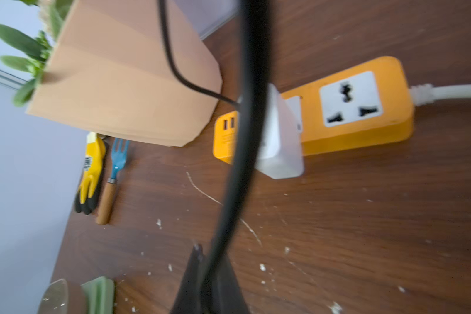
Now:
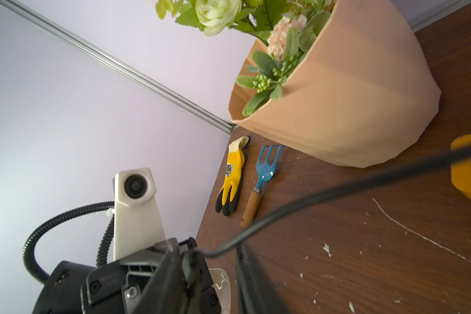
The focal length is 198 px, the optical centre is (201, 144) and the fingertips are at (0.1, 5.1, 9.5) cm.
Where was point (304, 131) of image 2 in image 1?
[98, 119]
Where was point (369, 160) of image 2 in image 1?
[181, 140]
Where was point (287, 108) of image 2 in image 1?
[64, 95]
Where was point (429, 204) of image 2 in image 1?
[212, 169]
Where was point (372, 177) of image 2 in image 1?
[190, 153]
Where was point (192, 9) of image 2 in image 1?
out of view
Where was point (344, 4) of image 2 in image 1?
out of view
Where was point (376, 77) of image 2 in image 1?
[140, 62]
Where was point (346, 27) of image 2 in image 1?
[97, 11]
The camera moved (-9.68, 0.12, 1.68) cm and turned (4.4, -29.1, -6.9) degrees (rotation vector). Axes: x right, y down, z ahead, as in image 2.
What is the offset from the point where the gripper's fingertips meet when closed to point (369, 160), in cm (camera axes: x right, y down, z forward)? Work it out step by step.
Same point in image 1: (181, 140)
Lens distortion: small
With the camera's turn undone = (181, 140) rotated by (-4.4, 29.1, 6.9) degrees = (286, 160)
Disparity in x = 286 - 369 = -83 px
Pixels from centre = 286 - 201 = 85 px
Depth = (focal length * move right - pixels from centre * move ahead) / disparity = (198 * (-9.68) - 85 * 1.68) / (-83) = (-1916.64 - 142.8) / (-83) = -2059.44 / (-83) = 24.8 cm
Right of the camera = (x - centre x) * depth / focal length = (369 - 201) * 24.8 / 198 = 21.0 cm
Down from the camera = (y - centre y) * depth / focal length = (160 - 144) * 24.8 / 198 = 2.0 cm
From the fingertips = (right, down, depth) - fingertips = (21.0, 2.0, 24.8) - (0.1, 5.1, 9.5) = (20.9, -3.1, 15.3) cm
Between the fingers? no
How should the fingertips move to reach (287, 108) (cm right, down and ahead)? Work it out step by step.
Same point in image 1: (64, 95)
Lens distortion: small
With the camera's turn undone = (64, 95) rotated by (-4.4, 29.1, 6.9) degrees = (187, 110)
Disparity in x = 187 - 287 = -100 px
Pixels from centre = 187 - 201 = -14 px
Depth = (focal length * move right - pixels from centre * move ahead) / disparity = (198 * (-9.68) - (-14) * 1.68) / (-100) = (-1916.64 - (-23.52)) / (-100) = -1893.12 / (-100) = 18.9 cm
Right of the camera ≈ 8.2 cm
Down from the camera ≈ -3.3 cm
From the fingertips = (right, down, depth) - fingertips = (8.2, -3.3, 18.9) - (0.1, 5.1, 9.5) = (8.1, -8.4, 9.4) cm
Between the fingers? no
